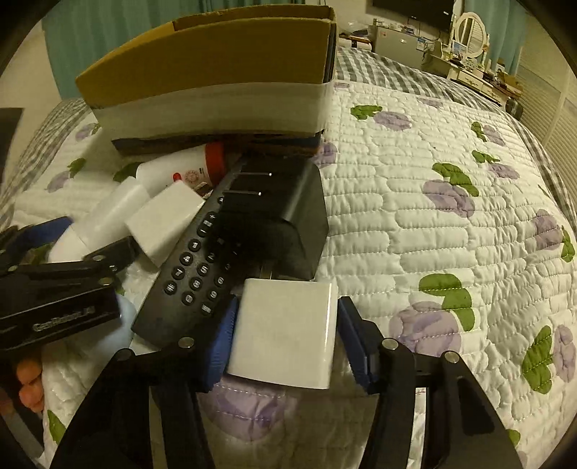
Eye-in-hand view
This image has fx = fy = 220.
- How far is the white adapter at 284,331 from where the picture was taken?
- Around 9.1 cm.
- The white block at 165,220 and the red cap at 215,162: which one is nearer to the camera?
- The white block, I think.
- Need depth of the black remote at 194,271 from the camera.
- Looks like 11.3 cm.
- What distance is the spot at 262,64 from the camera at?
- Roughly 9.7 cm.
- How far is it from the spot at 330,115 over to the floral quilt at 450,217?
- Straight line: 15.6 cm.
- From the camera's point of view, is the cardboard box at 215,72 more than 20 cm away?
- no
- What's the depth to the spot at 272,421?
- Roughly 8.2 cm.
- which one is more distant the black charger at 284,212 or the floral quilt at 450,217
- The floral quilt is the farther one.
